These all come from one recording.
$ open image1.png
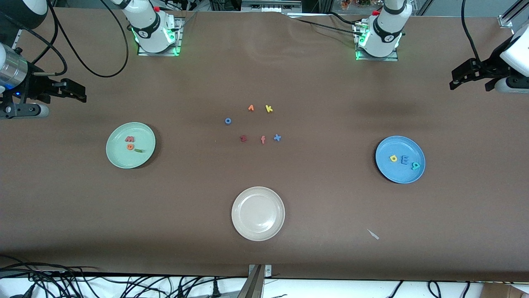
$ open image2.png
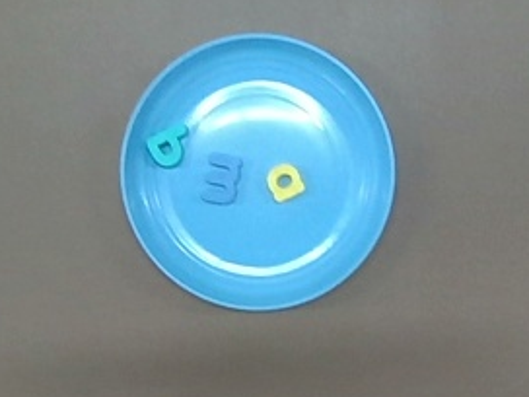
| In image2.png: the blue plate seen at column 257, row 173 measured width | 0.199 meters |
